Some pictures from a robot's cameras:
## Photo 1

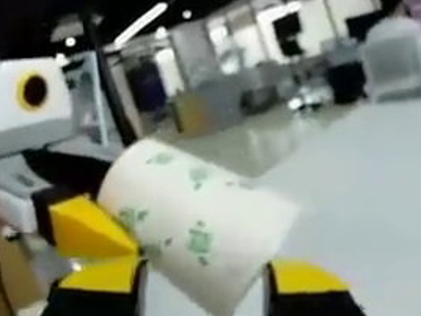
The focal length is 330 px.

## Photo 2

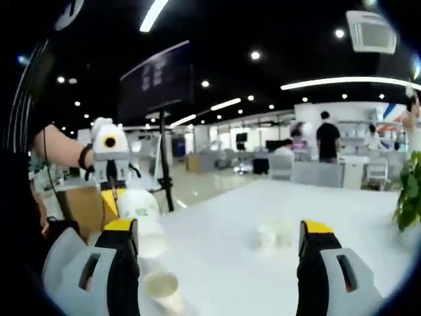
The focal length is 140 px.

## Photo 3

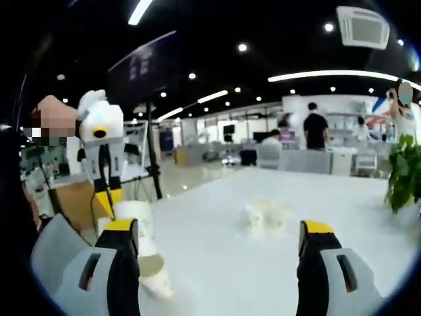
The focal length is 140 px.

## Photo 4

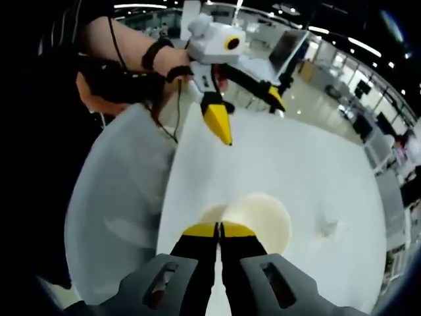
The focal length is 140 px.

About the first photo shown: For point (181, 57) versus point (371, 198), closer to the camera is point (371, 198).
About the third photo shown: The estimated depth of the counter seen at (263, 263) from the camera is 0.8 feet.
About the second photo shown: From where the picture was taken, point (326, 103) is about 11.3 feet away.
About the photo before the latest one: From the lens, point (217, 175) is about 14.2 feet away.
